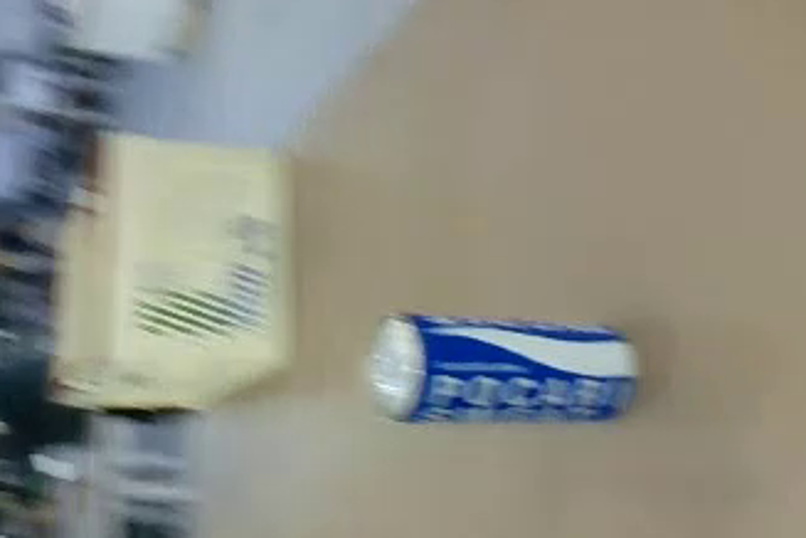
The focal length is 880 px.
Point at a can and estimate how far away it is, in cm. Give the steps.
Position in the image: (435, 368)
Edge pixels: (502, 322), (502, 420)
Size in the image = 420 − 322 = 98 px
Actual size ≈ 4.9 cm
Depth = focal length × actual size ÷ size in the image = 880 × 4.9 ÷ 98 = 44.0 cm
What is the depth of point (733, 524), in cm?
37.9
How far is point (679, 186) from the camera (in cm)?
42.1
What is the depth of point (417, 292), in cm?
68.6
